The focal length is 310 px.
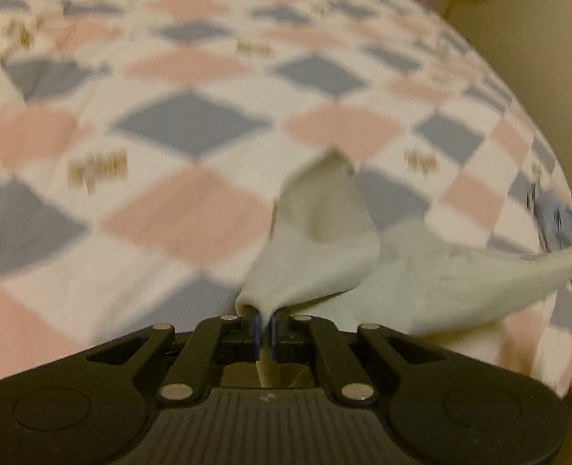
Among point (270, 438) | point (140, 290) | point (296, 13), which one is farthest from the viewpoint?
point (296, 13)

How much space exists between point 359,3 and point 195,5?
0.57 m

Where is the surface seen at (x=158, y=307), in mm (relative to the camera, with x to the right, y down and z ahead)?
(-121, 71, 272)

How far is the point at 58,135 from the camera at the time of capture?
1.051 ft

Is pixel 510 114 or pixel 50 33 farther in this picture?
pixel 510 114

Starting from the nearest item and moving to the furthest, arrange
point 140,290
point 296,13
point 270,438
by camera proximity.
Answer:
1. point 270,438
2. point 140,290
3. point 296,13

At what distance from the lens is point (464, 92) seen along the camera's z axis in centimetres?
67.0

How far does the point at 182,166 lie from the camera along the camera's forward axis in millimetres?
354

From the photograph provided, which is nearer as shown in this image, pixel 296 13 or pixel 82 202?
pixel 82 202

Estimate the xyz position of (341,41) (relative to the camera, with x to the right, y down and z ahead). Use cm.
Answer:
(13.6, -45.2, 62.7)

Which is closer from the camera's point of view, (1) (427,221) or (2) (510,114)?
(1) (427,221)

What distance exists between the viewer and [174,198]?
0.33 meters

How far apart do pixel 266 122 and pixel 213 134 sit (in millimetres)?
82

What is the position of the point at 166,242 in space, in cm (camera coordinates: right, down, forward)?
(-12.5, 1.0, 30.8)

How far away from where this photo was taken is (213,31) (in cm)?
51.5

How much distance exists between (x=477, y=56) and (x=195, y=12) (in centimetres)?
112.3

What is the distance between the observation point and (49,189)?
289mm

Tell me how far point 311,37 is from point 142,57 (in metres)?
0.37

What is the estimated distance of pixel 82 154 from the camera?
321 mm

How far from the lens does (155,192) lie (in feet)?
1.08

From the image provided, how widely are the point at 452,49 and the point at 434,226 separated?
89.9 cm

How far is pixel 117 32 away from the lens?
0.45 meters

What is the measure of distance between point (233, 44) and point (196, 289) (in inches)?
18.32
